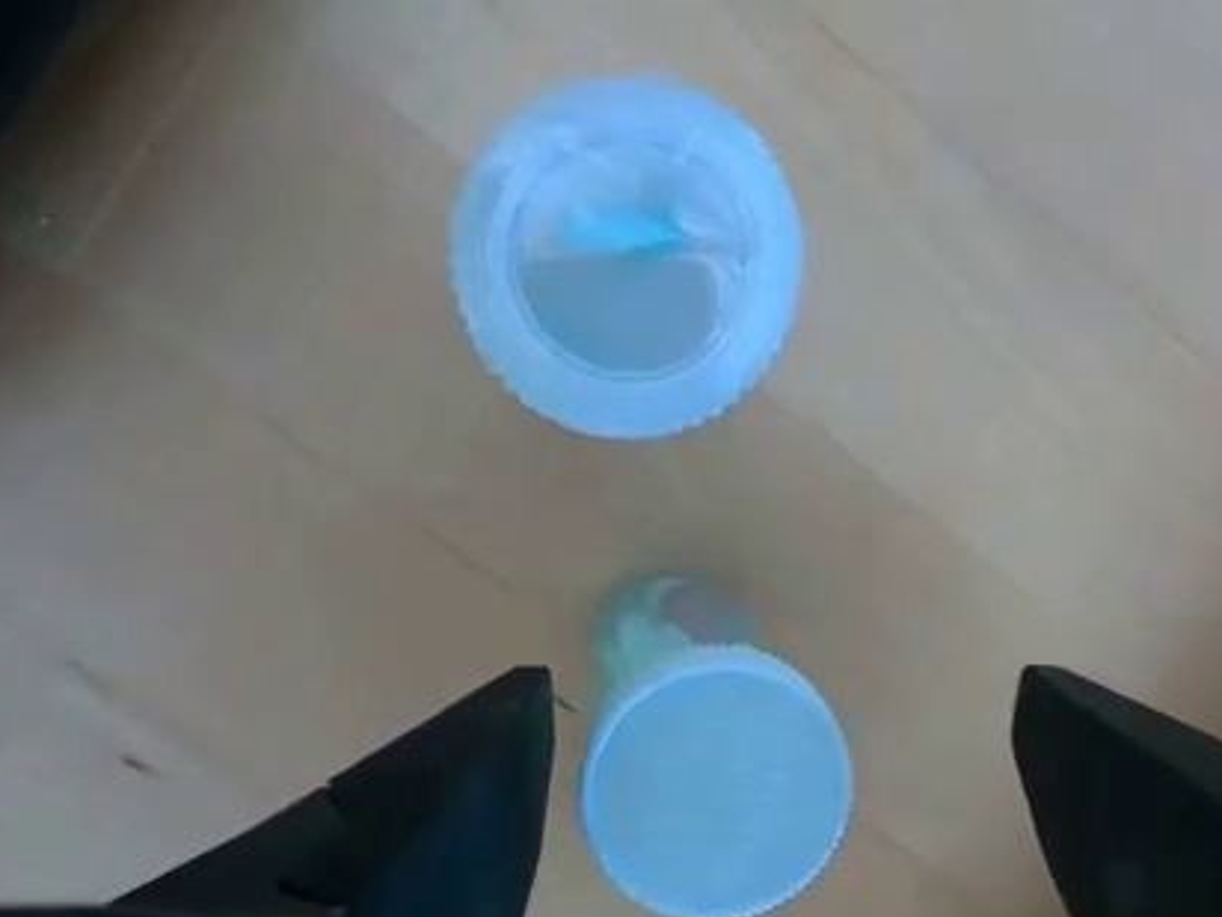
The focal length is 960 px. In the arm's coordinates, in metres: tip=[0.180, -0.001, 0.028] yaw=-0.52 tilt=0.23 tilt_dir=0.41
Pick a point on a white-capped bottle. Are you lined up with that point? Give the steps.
White-capped bottle: at (719, 784)
Where the gripper would land: (779, 710)
Error right in the image ≈ -0.010 m
Error up in the image ≈ -0.001 m
Image right, in the arm's axes = (cos(yaw), sin(yaw)) = (cos(-0.52), sin(-0.52)) = (0.868, -0.497)
Image up, in the arm's axes = (-sin(yaw), cos(yaw)) = (0.497, 0.868)
Move = error right * image right + error up * image up = -0.010 * (0.868, -0.497) + (-0.001) * (0.497, 0.868) = (-0.009, 0.004) m
Goal = tip + move = (0.180, -0.001) + (-0.009, 0.004) = (0.171, 0.003) m
Length of the move = sqrt((-0.009)^2 + 0.004^2) = 0.010 m
Lined up (within 0.02 m)? 0.010 < 0.02, so yes
